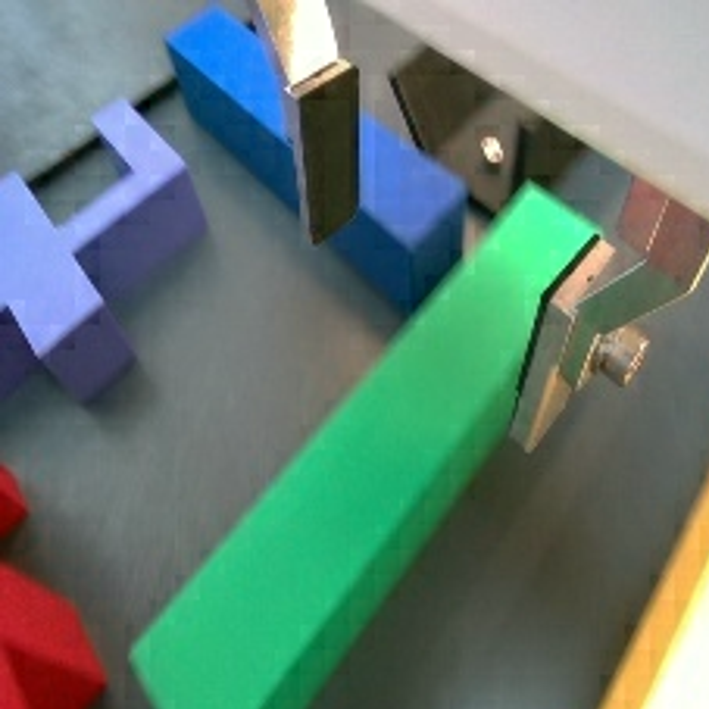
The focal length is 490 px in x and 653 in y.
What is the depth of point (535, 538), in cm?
18.4
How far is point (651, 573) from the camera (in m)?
0.176
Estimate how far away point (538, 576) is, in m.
0.178
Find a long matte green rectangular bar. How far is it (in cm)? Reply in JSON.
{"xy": [251, 638], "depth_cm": 14.0}
